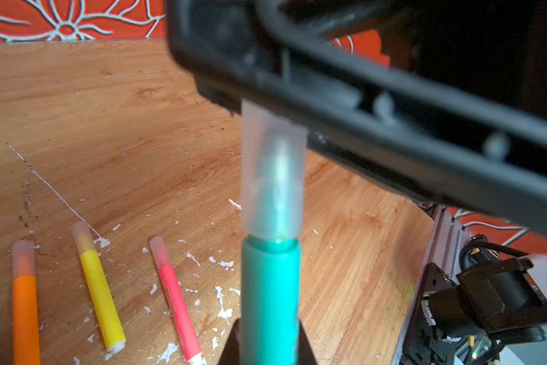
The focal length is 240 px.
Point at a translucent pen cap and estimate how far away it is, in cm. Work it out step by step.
Position in the image: (82, 235)
Opposite edges: (78, 221), (86, 250)
Apparent size = sqrt((86 - 78)^2 + (250 - 221)^2) = 30 px
True size ≈ 3.3 cm
Depth = focal length * true size / apparent size = 240 * 3.3 / 30 = 26.4 cm
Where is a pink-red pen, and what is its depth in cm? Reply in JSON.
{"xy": [166, 273], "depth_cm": 26.4}
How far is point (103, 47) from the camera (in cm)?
45.1
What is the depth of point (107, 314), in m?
0.23
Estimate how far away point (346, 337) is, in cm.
31.4
